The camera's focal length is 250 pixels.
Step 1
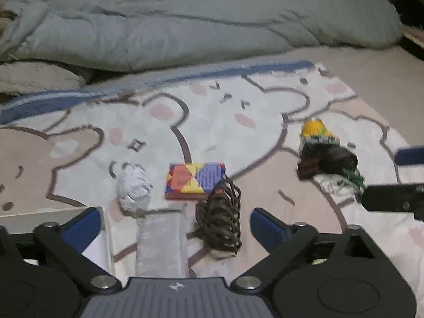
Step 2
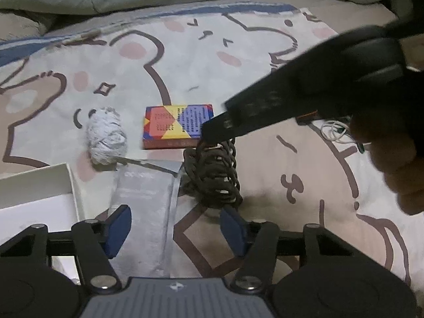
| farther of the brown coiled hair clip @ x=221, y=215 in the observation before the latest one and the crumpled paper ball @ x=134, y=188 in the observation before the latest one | The crumpled paper ball. |
